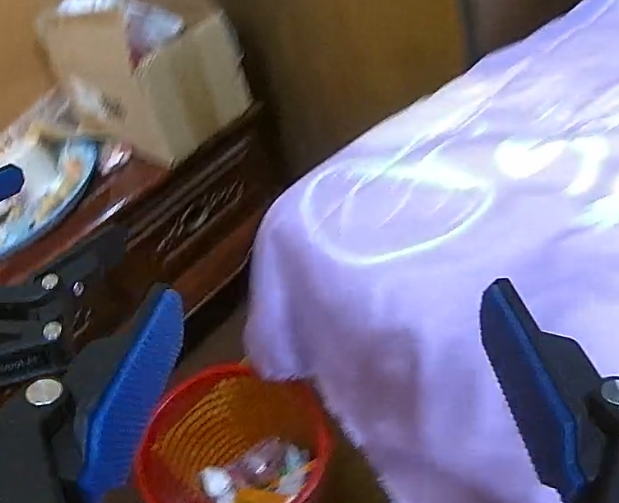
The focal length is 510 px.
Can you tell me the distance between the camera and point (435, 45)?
1.921 ft

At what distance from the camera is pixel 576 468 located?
6.6 cm

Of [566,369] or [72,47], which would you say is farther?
[72,47]

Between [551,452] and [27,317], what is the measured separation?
0.583 ft

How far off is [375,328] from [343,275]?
5.3 centimetres

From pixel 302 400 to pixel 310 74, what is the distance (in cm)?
52.4

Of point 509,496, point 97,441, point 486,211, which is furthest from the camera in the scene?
point 486,211

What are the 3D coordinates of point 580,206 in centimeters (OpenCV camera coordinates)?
(19.6, -2.6, 32.9)

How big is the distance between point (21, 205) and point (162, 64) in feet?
1.164

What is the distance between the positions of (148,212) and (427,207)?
0.529 metres

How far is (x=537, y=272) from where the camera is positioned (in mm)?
308

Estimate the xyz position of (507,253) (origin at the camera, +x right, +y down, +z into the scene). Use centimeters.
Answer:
(13.4, 0.4, 32.8)

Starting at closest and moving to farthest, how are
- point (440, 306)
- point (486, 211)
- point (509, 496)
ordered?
point (509, 496)
point (440, 306)
point (486, 211)

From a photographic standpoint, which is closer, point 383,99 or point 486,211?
point 486,211

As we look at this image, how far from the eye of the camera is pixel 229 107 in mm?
806

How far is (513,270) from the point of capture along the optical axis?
31.6cm

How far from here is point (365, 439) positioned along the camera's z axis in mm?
378

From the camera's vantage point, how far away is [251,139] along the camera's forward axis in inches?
34.89

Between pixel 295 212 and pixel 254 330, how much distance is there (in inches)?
5.42

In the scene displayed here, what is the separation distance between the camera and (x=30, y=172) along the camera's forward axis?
796 millimetres

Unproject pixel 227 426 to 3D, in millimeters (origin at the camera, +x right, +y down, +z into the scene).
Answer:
(-103, 224, 612)

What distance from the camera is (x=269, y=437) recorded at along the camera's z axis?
2.056 feet
